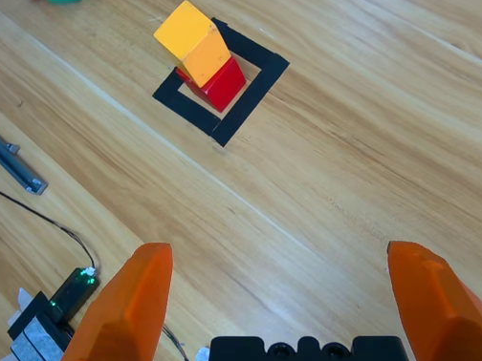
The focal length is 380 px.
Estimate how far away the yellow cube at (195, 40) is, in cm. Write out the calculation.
Real size ≈ 4.0 cm
Endpoints: (176, 60), (213, 23)
Apparent size = √((213 - 176)² + (60 - 23)²) = 52 px
Distance from the camera = focal length · real size / apparent size = 380 · 4.0 / 52 = 29.2 cm
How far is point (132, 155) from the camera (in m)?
0.379
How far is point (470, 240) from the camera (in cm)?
29.6
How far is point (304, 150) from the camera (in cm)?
33.9
